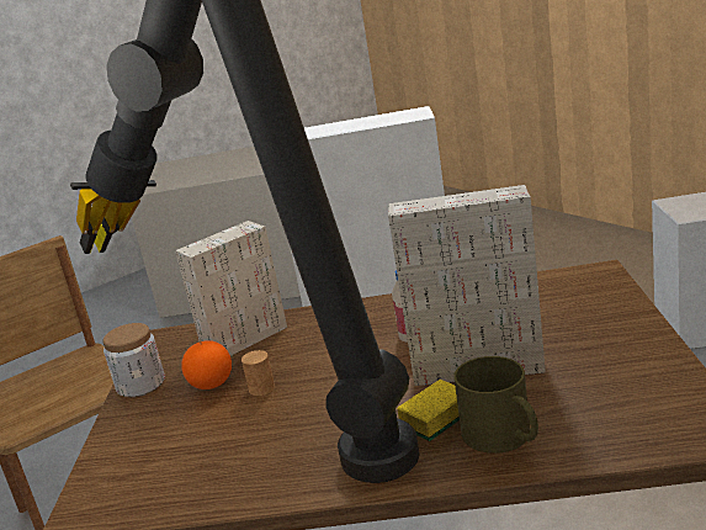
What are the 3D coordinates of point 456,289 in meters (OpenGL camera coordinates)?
(0.149, -0.035, -1.189)

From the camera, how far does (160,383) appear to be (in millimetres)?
1375

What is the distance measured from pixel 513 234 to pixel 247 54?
46.8 centimetres

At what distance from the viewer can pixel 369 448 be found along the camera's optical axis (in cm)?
106.5

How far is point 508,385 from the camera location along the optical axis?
3.714 feet

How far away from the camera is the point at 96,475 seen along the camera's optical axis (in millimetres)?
1172

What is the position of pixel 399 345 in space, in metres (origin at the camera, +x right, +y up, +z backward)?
(0.079, -0.136, -1.381)

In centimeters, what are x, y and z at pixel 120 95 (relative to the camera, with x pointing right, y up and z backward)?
(-28.1, 20.5, -96.6)

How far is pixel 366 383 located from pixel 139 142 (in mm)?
419

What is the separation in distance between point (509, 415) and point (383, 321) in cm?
44.4

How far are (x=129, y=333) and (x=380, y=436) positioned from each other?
0.52 m

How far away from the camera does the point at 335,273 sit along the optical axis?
0.98 meters

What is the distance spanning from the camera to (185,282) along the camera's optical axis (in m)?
1.41

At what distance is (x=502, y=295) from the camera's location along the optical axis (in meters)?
1.19

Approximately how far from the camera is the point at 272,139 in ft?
3.03

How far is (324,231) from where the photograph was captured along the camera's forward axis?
96.6 cm

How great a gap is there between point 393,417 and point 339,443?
88mm

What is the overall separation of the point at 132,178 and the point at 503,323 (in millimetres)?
569
